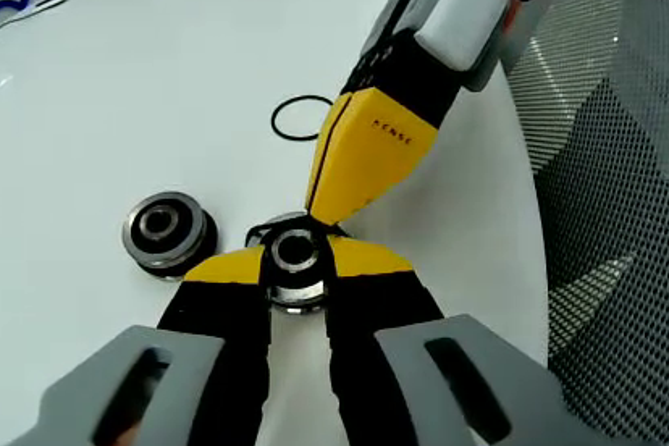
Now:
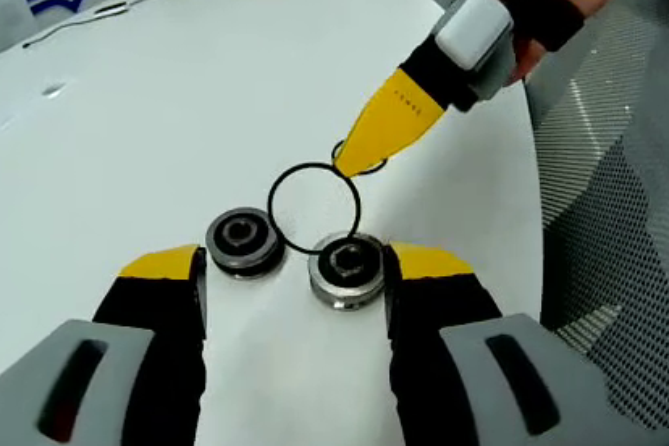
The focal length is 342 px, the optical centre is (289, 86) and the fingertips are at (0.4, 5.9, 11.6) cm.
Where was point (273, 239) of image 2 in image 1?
[198, 231]
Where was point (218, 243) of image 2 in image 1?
[135, 238]
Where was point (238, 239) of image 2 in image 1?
[157, 232]
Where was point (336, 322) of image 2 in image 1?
[291, 327]
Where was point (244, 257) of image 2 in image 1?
[165, 254]
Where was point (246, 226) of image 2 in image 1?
[165, 215]
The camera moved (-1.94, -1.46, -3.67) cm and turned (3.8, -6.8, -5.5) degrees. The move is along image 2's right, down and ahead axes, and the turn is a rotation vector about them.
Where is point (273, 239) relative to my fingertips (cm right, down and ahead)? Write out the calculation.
In image 1: (198, 231)
Lens distortion: too large to triangulate
Depth by eye ≈ 17.1 cm
Right of the camera ≈ -0.8 cm
Down from the camera ≈ 8.2 cm
Offset = (right, down, depth) - fingertips = (-0.8, 8.2, 17.1) - (0.4, 5.9, 11.6) = (-1.2, 2.3, 5.5) cm
Between the fingers? no
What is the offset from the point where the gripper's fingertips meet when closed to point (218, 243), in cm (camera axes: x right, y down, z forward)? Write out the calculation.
In image 1: (135, 238)
Lens distortion: too large to triangulate
Depth by eye ≈ 17.1 cm
Right of the camera ≈ -3.9 cm
Down from the camera ≈ 8.6 cm
Offset = (right, down, depth) - fingertips = (-3.9, 8.6, 17.1) - (0.4, 5.9, 11.6) = (-4.3, 2.7, 5.5) cm
Between the fingers? no
